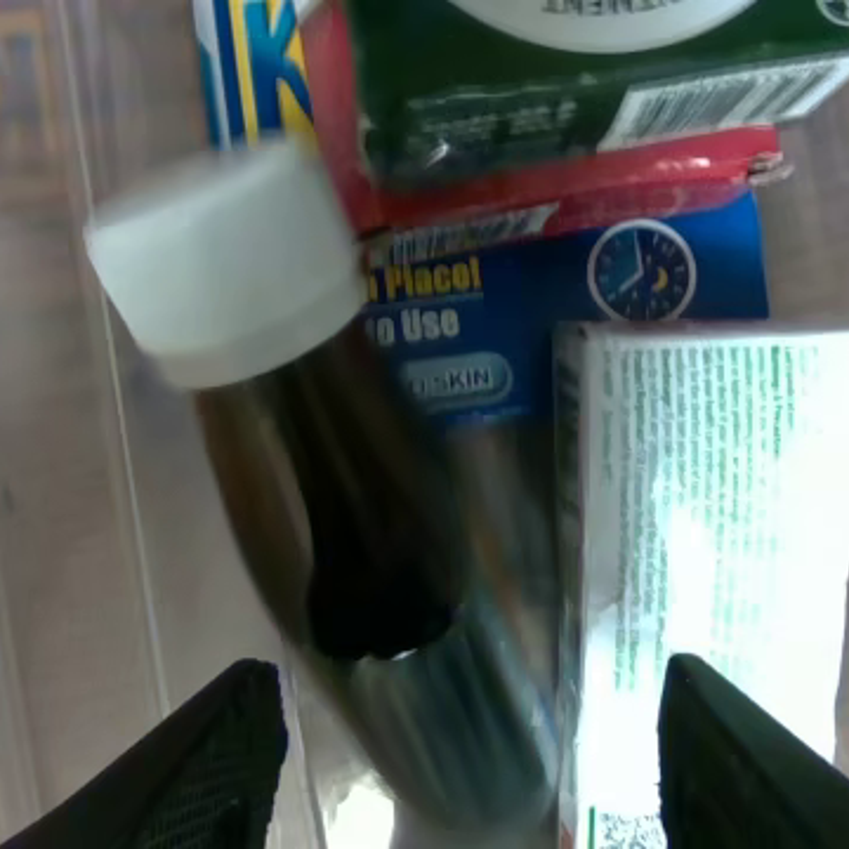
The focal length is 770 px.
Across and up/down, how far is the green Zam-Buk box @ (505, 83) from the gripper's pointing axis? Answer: 0.007 m right, then 0.069 m up
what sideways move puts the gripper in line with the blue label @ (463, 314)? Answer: 0.003 m right
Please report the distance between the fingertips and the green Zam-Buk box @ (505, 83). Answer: 0.074 m
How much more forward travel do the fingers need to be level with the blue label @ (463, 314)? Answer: 0.065 m
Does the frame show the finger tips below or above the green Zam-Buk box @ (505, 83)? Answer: below
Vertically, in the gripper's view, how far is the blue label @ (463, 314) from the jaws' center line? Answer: 0.028 m up
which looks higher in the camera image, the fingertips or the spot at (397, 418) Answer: the spot at (397, 418)
